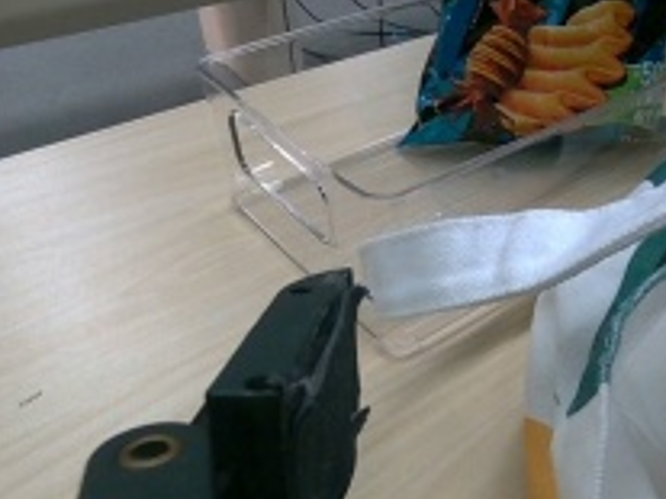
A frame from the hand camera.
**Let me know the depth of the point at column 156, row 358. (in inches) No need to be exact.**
12in

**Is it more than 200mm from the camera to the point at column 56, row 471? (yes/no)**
yes

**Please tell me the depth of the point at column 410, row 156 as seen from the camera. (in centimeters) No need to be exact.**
40cm

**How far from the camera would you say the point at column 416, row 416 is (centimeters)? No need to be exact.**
26cm

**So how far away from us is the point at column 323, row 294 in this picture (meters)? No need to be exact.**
0.10m

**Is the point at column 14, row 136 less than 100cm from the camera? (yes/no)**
no

